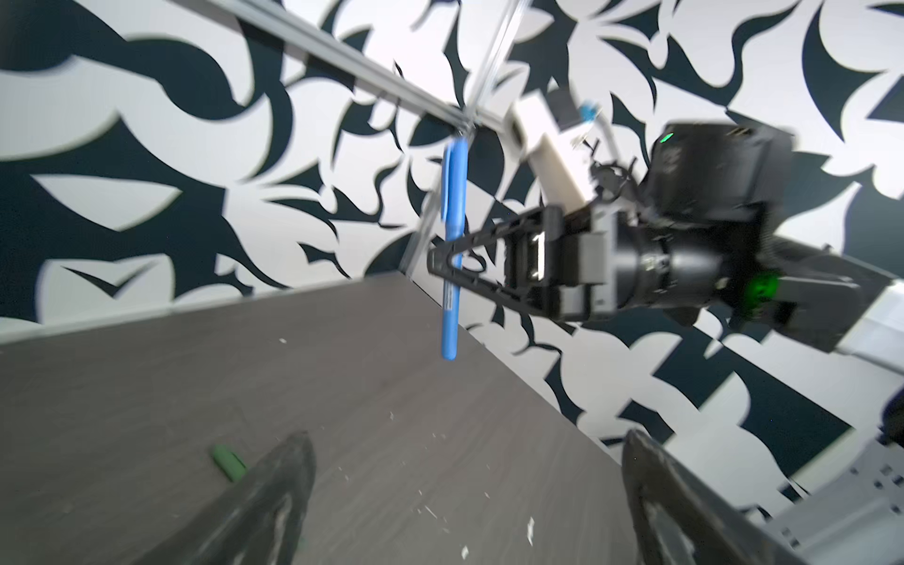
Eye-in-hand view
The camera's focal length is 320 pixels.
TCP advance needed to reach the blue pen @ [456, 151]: 15.5 centimeters
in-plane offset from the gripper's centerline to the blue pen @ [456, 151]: Left by 0.2 centimeters; up by 6.0 centimeters
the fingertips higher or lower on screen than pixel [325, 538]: Higher
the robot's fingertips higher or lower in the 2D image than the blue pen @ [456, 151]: Lower
